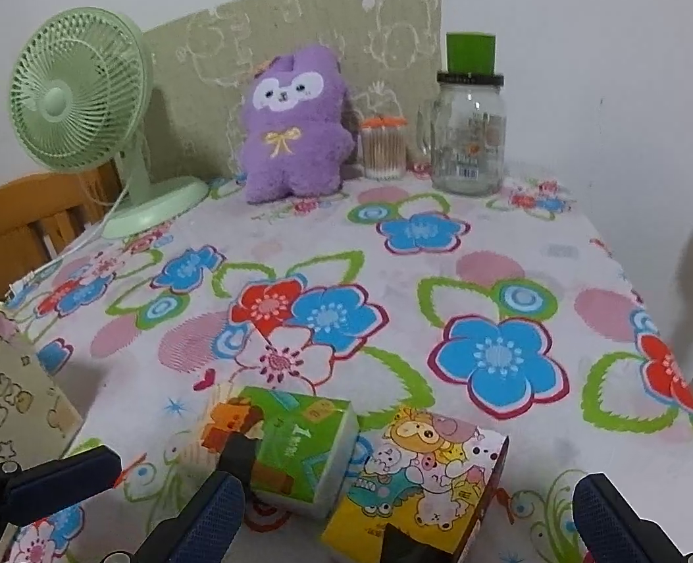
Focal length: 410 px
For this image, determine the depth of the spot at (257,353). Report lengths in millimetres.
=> 250 millimetres.
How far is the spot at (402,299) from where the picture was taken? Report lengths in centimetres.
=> 27.9 centimetres.
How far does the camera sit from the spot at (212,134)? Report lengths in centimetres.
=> 60.1 centimetres.
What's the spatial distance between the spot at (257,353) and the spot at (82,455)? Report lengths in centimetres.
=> 13.9 centimetres.
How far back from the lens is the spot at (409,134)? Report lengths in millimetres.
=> 516 millimetres.
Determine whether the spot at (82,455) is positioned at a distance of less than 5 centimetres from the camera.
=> Nope.
